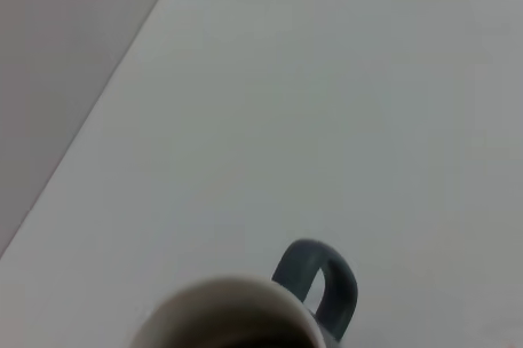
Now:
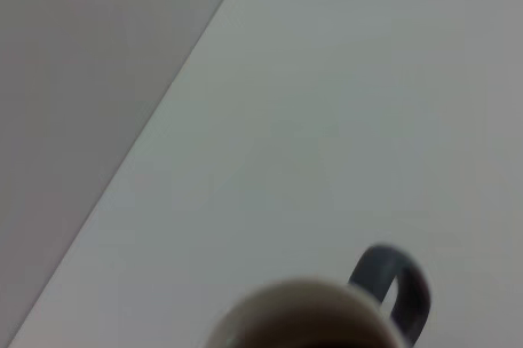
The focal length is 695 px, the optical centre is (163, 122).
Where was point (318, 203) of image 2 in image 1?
[251, 199]
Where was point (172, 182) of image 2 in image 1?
[106, 182]
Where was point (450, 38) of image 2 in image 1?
[380, 30]
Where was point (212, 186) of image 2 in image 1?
[146, 184]
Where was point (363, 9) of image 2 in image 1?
[296, 2]
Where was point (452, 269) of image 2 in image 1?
[380, 263]
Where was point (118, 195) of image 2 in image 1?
[52, 196]
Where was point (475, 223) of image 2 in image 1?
[402, 216]
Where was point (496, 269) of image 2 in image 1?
[422, 262]
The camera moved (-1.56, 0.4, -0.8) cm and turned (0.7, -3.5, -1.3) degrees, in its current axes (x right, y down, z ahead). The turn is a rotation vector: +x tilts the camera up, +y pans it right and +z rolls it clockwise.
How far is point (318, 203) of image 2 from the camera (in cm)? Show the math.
In image 1: (251, 199)
Lens distortion: small
Corrected for the turn = (251, 199) rotated by (-0.7, 3.5, 1.3) degrees = (293, 211)
Shift in x = 293 − 318 = -25 px
Pixels from centre = 293 − 163 = 130 px
Depth = (focal length × move right − pixels from centre × move ahead) / shift = (695 × (-1.56) − 130 × (-0.8)) / (-25) = (-1084.2 − (-104)) / (-25) = -980.2 / (-25) = 39.2 cm
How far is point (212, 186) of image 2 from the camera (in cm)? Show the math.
In image 1: (146, 184)
Lens distortion: small
Corrected for the turn = (146, 184) rotated by (-0.7, 3.5, 1.3) degrees = (187, 193)
Shift in x = 187 − 212 = -25 px
Pixels from centre = 187 − 163 = 24 px
Depth = (focal length × move right − pixels from centre × move ahead) / shift = (695 × (-1.56) − 24 × (-0.8)) / (-25) = (-1084.2 − (-19.2)) / (-25) = -1065 / (-25) = 42.6 cm
